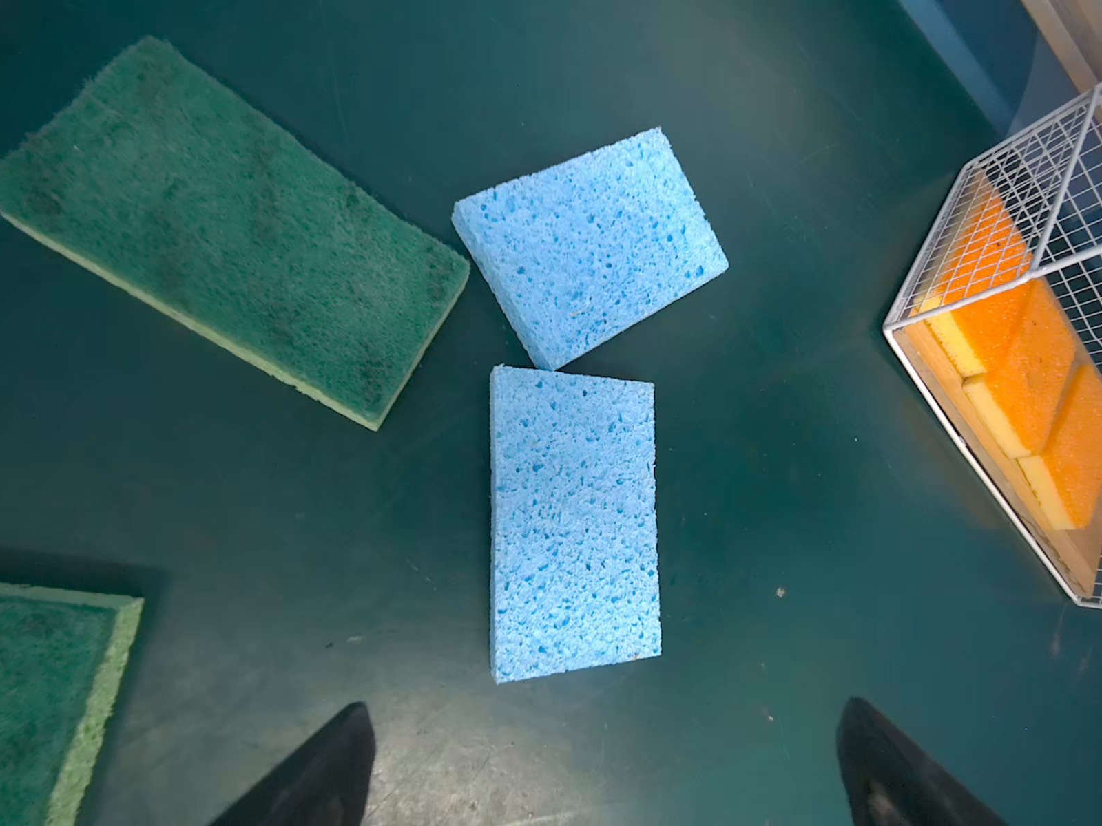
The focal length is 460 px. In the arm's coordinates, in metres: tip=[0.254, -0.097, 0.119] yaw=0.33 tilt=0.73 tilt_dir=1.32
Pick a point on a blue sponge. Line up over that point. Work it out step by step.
Blue sponge: pixel (574, 563)
Where the gripper would land: (500, 601)
Offset right in the picture: about 0.031 m
Offset up in the picture: about 0.013 m
Picture right, in the arm's axes = (cos(yaw), sin(yaw)) = (cos(0.33), sin(0.33)) = (0.946, 0.324)
Picture up, in the arm's axes = (-sin(yaw), cos(yaw)) = (-0.324, 0.946)
Move = offset right * picture right + offset up * picture up = 0.031 * (0.946, 0.324) + 0.013 * (-0.324, 0.946) = (0.025, 0.022) m
New position = tip + move = (0.254, -0.097) + (0.025, 0.022) = (0.279, -0.075) m
Length of the move = sqrt(0.025^2 + 0.022^2) = 0.033 m
Lined up to begin with (within 0.02 m)? 0.033 >= 0.02, so no
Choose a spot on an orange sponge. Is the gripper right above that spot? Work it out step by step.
Orange sponge: pixel (1065, 471)
Where the gripper would land: (500, 601)
Offset right in the picture: about 0.401 m
Offset up in the picture: about 0.053 m
Picture right, in the arm's axes = (cos(yaw), sin(yaw)) = (cos(0.33), sin(0.33)) = (0.946, 0.324)
Picture up, in the arm's axes = (-sin(yaw), cos(yaw)) = (-0.324, 0.946)
Move = offset right * picture right + offset up * picture up = 0.401 * (0.946, 0.324) + 0.053 * (-0.324, 0.946) = (0.362, 0.180) m
New position = tip + move = (0.254, -0.097) + (0.362, 0.180) = (0.616, 0.083) m
Length of the move = sqrt(0.362^2 + 0.180^2) = 0.404 m
Lined up (within 0.02 m)? 0.404 >= 0.02, so no
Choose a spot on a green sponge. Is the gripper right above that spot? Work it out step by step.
Green sponge: pixel (161, 182)
Where the gripper would land: (500, 601)
Offset right in the picture: about -0.115 m
Offset up in the picture: about 0.137 m
Picture right, in the arm's axes = (cos(yaw), sin(yaw)) = (cos(0.33), sin(0.33)) = (0.946, 0.324)
Picture up, in the arm's axes = (-sin(yaw), cos(yaw)) = (-0.324, 0.946)
Move = offset right * picture right + offset up * picture up = -0.115 * (0.946, 0.324) + 0.137 * (-0.324, 0.946) = (-0.153, 0.092) m
New position = tip + move = (0.254, -0.097) + (-0.153, 0.092) = (0.101, -0.005) m
Length of the move = sqrt((-0.153)^2 + 0.092^2) = 0.179 m
Lined up (within 0.02 m)? 0.179 >= 0.02, so no
